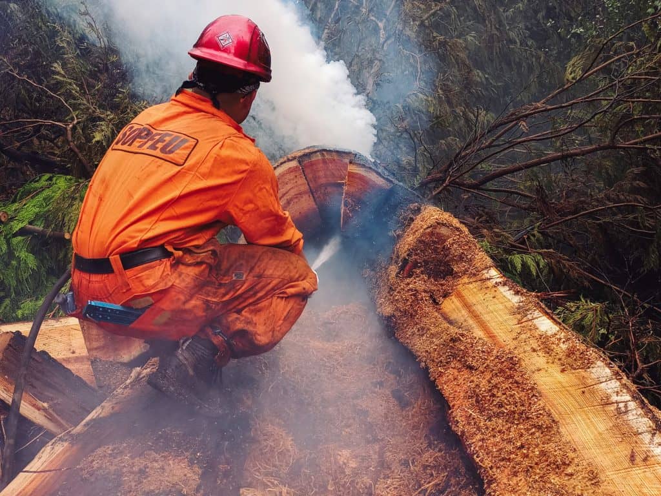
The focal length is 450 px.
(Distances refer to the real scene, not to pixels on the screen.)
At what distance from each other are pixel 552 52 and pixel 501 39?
1406mm

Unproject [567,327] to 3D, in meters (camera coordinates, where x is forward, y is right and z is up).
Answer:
(2.21, 1.15, -0.38)

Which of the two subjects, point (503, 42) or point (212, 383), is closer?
point (212, 383)

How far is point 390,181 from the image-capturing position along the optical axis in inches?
126

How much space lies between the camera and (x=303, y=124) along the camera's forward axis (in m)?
4.29

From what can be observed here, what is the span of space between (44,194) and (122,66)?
1.90 meters

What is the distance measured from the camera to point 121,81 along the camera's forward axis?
4895mm

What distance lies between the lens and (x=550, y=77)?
774 cm

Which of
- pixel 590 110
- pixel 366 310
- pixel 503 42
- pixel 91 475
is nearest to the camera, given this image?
pixel 91 475

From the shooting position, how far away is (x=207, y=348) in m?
2.44

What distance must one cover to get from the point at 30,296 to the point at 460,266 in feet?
11.4

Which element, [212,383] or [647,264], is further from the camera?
[647,264]

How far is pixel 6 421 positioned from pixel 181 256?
57.0 inches

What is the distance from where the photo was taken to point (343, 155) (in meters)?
3.42

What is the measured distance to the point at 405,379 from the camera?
9.04ft

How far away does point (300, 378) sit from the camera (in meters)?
2.93

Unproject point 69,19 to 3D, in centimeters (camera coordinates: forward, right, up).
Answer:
(484, -279, 244)

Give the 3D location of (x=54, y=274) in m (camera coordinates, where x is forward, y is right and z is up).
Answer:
(3.86, -2.35, -0.22)

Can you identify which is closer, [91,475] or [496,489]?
[496,489]

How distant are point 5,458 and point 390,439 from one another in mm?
1998

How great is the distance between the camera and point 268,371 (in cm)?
295

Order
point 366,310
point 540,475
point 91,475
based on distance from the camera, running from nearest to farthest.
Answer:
1. point 540,475
2. point 91,475
3. point 366,310

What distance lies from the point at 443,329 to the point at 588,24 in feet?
23.7
